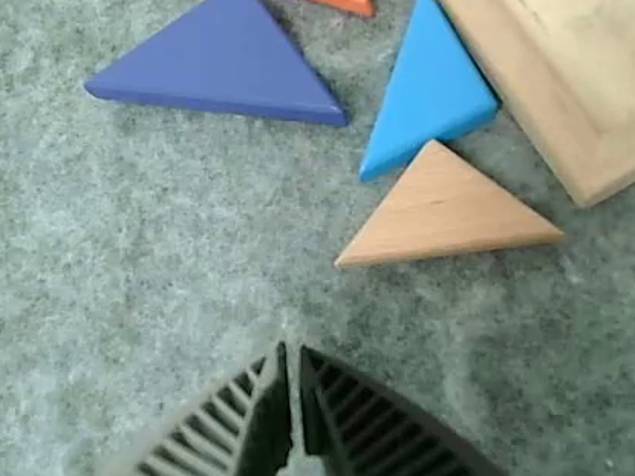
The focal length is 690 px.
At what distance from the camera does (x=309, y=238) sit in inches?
6.15

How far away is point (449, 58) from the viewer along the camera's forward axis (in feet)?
0.499

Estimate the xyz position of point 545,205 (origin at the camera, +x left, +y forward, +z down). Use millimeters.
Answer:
(-48, 146, -7)

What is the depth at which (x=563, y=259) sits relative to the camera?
5.61 inches

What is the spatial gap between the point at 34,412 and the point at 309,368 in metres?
0.076

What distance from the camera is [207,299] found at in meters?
0.158

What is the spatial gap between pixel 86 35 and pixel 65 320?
0.238 feet

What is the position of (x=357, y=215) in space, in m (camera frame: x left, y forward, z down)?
(-0.009, 0.155, -0.005)

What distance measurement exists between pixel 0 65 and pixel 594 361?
0.160m

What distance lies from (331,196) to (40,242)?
0.071 meters

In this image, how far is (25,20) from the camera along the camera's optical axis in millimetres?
185

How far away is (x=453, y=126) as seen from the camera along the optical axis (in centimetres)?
14.9

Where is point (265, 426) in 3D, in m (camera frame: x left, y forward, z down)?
(0.008, 0.107, 0.029)

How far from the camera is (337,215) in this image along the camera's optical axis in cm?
15.6

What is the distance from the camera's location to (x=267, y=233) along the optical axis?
0.159 m

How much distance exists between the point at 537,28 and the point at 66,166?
0.114 m

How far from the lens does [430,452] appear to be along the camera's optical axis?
0.096 meters

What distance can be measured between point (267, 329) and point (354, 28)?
7.4 cm
